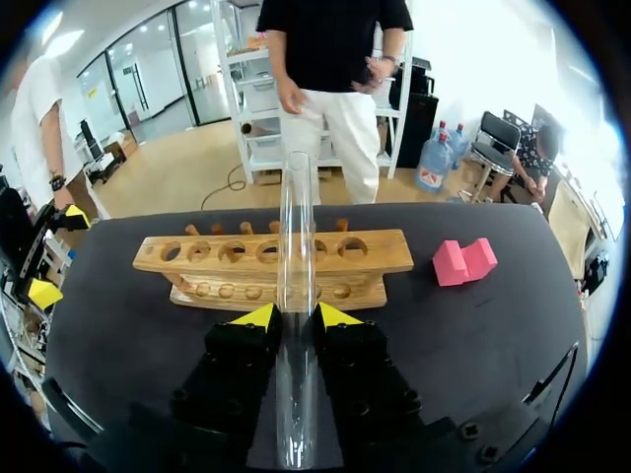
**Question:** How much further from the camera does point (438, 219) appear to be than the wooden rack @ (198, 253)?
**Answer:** about 11.5 cm

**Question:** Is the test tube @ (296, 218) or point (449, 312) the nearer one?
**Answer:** the test tube @ (296, 218)

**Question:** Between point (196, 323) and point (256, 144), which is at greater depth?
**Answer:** point (256, 144)

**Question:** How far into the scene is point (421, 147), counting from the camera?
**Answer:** about 147.3 cm

